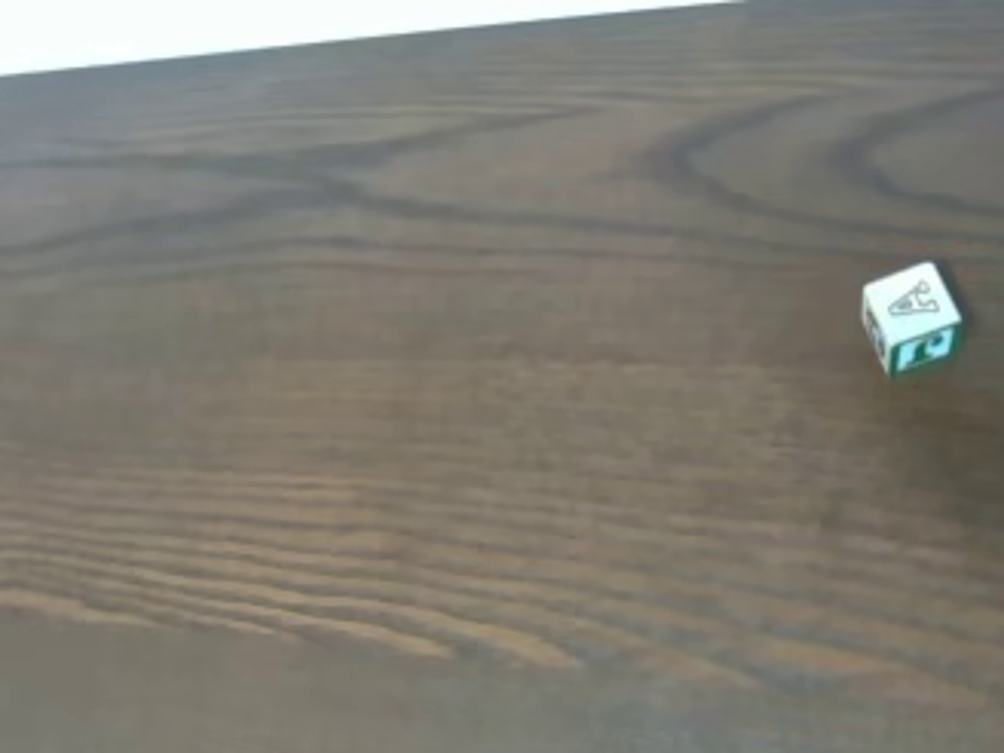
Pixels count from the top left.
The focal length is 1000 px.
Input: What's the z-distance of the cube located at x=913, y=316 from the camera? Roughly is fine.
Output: 40 centimeters
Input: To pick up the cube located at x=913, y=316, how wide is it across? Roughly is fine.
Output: 4 centimeters
